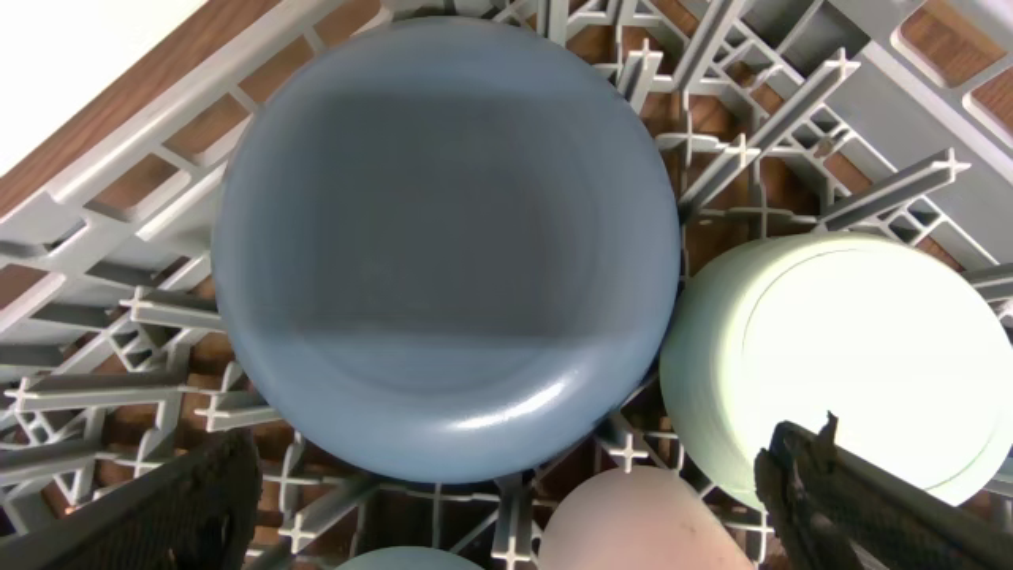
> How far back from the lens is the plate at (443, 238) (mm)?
Approximately 180 millimetres
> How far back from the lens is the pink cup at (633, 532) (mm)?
Approximately 177 millimetres
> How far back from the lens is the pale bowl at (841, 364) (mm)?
Approximately 173 millimetres
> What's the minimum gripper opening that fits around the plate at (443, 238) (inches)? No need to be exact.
Approximately 7 inches
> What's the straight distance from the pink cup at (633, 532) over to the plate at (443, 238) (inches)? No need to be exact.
Approximately 5 inches
